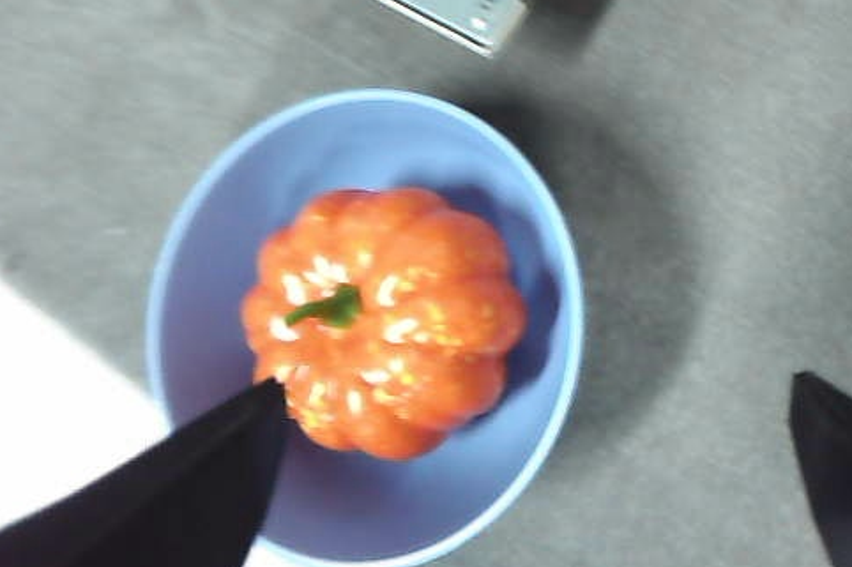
fingertip plane to the blue bowl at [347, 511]:
8.7 centimeters.
shift to point the fingers at the blue bowl:
5.7 centimeters to the left and 9.9 centimeters down.
